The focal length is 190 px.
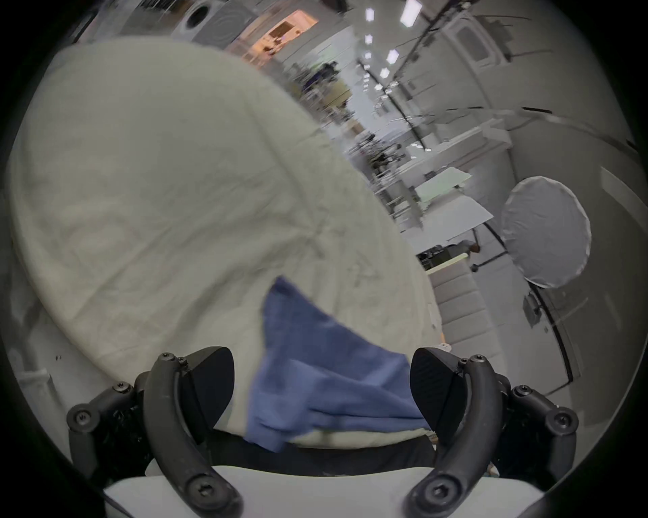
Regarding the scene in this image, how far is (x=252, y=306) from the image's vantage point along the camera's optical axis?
17.3 cm

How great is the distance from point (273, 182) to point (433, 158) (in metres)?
6.540

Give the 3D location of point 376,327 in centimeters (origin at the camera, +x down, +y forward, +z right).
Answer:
(13.2, 34.9, 10.1)

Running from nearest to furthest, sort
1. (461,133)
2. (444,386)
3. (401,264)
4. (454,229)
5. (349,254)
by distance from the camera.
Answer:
1. (444,386)
2. (349,254)
3. (401,264)
4. (454,229)
5. (461,133)

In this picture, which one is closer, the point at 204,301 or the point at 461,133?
the point at 204,301

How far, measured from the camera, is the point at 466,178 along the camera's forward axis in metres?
3.101

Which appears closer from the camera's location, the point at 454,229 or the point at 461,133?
the point at 454,229

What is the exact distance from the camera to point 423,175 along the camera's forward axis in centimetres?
524.3

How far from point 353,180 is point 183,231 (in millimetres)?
744

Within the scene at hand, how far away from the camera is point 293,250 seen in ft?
0.841

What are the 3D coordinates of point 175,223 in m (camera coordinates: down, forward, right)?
(-0.034, 0.140, -0.136)

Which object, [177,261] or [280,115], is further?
[280,115]

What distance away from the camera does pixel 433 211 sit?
11.546 ft

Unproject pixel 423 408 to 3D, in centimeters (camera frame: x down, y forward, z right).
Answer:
(7.8, 7.2, 5.2)

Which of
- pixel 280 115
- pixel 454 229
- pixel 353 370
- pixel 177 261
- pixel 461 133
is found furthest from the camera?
pixel 461 133

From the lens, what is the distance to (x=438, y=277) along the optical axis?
4.371 ft

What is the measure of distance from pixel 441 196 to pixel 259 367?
487.5 cm

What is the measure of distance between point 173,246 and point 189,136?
174mm

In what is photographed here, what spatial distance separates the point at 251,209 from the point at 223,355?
0.188 meters

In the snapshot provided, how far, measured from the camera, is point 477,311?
0.942 m

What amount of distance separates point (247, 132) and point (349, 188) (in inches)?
16.50

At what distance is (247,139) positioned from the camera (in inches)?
11.33

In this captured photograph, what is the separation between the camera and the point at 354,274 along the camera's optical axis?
1.221ft
